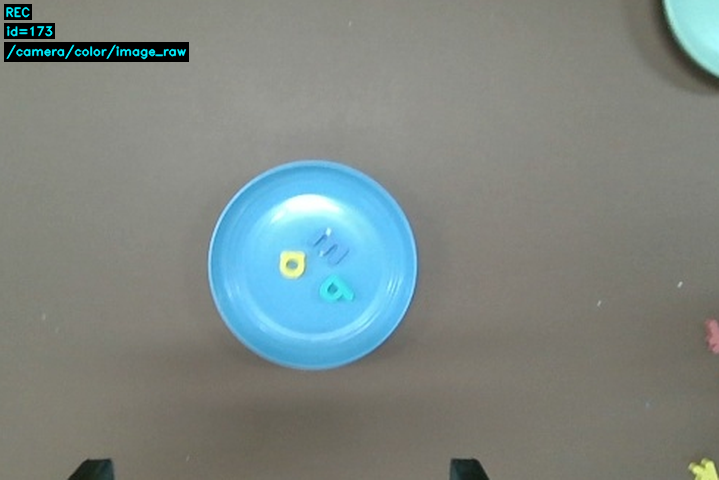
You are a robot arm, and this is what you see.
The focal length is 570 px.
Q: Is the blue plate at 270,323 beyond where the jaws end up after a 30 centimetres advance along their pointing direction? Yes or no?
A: yes
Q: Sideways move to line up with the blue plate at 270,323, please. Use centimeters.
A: 3.8 left
